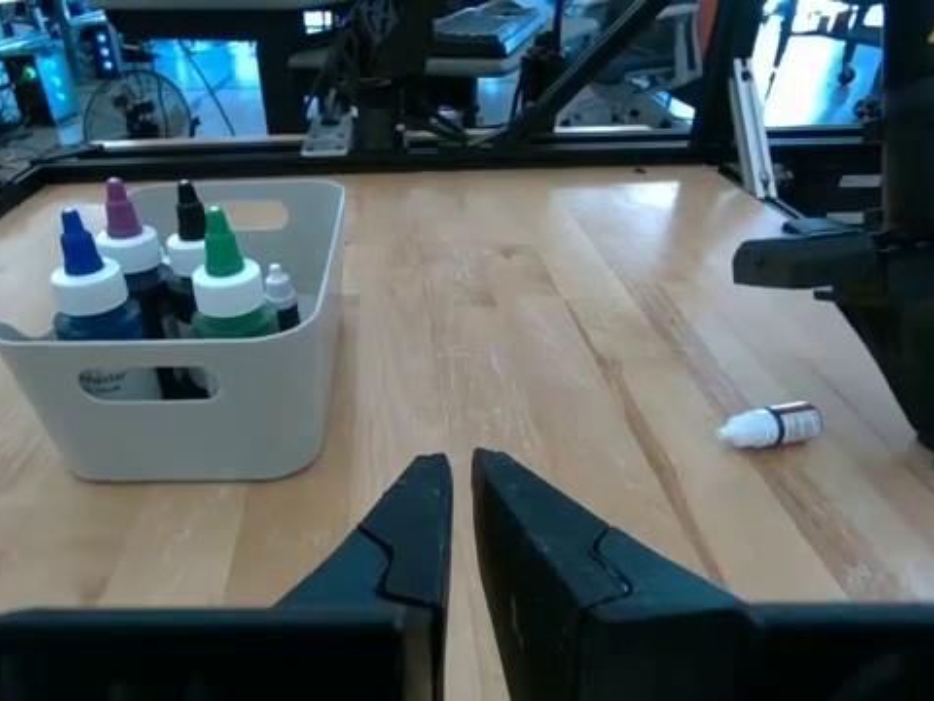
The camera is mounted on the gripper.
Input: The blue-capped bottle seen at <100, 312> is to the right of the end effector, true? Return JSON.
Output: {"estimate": false}
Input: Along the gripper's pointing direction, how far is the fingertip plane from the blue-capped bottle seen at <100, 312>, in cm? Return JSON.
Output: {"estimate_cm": 14.8}
